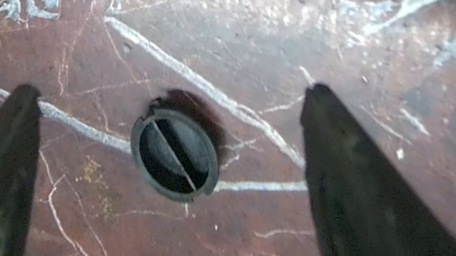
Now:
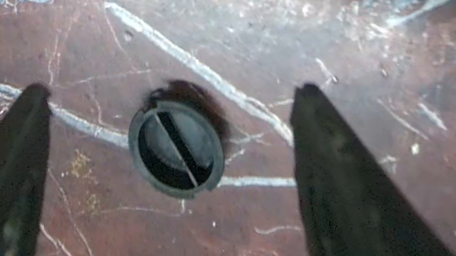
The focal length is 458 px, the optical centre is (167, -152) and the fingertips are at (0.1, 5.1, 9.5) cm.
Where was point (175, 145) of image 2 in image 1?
[174, 151]
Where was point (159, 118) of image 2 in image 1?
[158, 125]
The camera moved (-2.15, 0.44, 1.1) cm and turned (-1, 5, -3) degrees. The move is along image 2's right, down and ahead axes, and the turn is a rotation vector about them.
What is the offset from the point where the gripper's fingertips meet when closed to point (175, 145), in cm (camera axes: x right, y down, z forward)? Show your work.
Match in image 1: (174, 151)
Lens distortion: small
With the camera's turn undone = (174, 151) rotated by (1, -5, 3) degrees = (119, 140)
Parallax in x = 119 − 175 = -56 px
Pixels from centre = 119 − 167 = -48 px
Depth = (focal length × move right − pixels from centre × move ahead) ÷ parallax = (458 × (-2.15) − (-48) × 1.1) ÷ (-56) = (-984.7 − (-52.8)) ÷ (-56) = -931.9 ÷ (-56) = 16.6 cm
Right of the camera ≈ 0.3 cm
Down from the camera ≈ 10.1 cm
Offset = (right, down, depth) − fingertips = (0.3, 10.1, 16.6) − (0.1, 5.1, 9.5) = (0.2, 5.0, 7.1) cm
Would closing now pinch that exact spot? no
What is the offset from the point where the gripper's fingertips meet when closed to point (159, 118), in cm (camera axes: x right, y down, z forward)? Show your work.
Match in image 1: (158, 125)
Lens distortion: small
With the camera's turn undone = (158, 125) rotated by (1, -5, 3) degrees = (104, 114)
Parallax in x = 104 − 159 = -55 px
Pixels from centre = 104 − 167 = -63 px
Depth = (focal length × move right − pixels from centre × move ahead) ÷ parallax = (458 × (-2.15) − (-63) × 1.1) ÷ (-55) = (-984.7 − (-69.3)) ÷ (-55) = -915.4 ÷ (-55) = 16.6 cm
Right of the camera ≈ -0.3 cm
Down from the camera ≈ 9.1 cm
Offset = (right, down, depth) − fingertips = (-0.3, 9.1, 16.6) − (0.1, 5.1, 9.5) = (-0.4, 4.0, 7.1) cm
Would closing now pinch that exact spot? no
